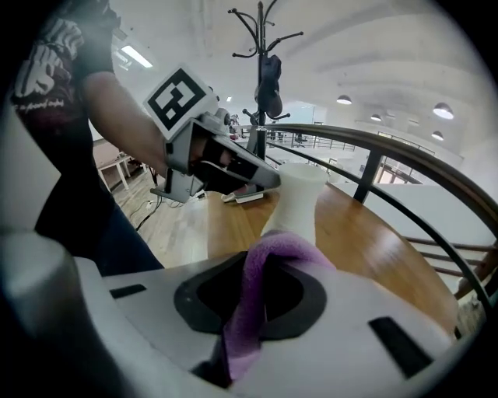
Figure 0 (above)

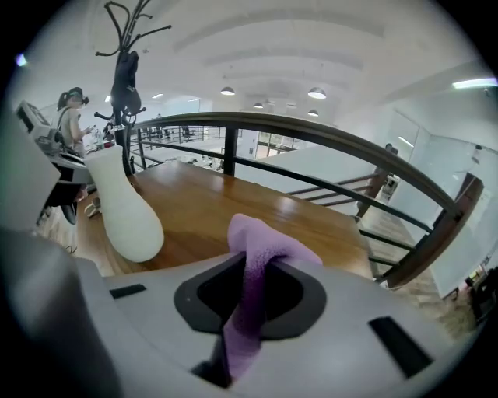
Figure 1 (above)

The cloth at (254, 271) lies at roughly 0.089m from the camera.
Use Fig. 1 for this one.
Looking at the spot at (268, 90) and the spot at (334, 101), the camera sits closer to the spot at (334, 101).
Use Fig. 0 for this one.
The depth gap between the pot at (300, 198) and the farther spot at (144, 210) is 1.404m.
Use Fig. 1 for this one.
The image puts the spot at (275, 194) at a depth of 0.441m.
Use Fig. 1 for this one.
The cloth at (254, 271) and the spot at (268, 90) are 5.854m apart.
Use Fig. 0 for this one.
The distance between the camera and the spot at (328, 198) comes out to 0.430m.
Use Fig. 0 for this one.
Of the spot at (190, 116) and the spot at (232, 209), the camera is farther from the spot at (232, 209).
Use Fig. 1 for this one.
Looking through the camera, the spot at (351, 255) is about 0.230m away.
